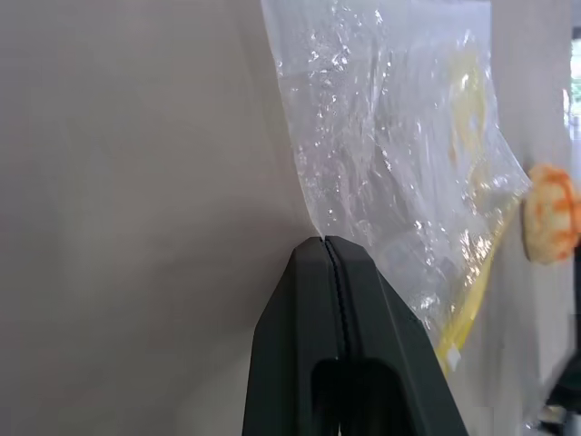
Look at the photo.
**Let me know the depth of pixel [270, 49]. Give it in centimetres. Digits only.**
9.1

**Depth check: is pixel [153, 74] in front of pixel [373, 203] from the camera's point of view? Answer yes or no.**
yes

**ok so pixel [505, 395] and pixel [120, 89], which one is further away from the camera in this shot**
pixel [505, 395]

**Could you work out the distance between pixel [211, 36] and pixel [202, 123] in centimetres? Digits only.**
2.0

**how far away is pixel [202, 123] from the camera in this shot
Give it in centimetres. Digits only.**
7.9

**Find the depth of pixel [211, 36]. Give it in centimetres. Digits only.**
8.1

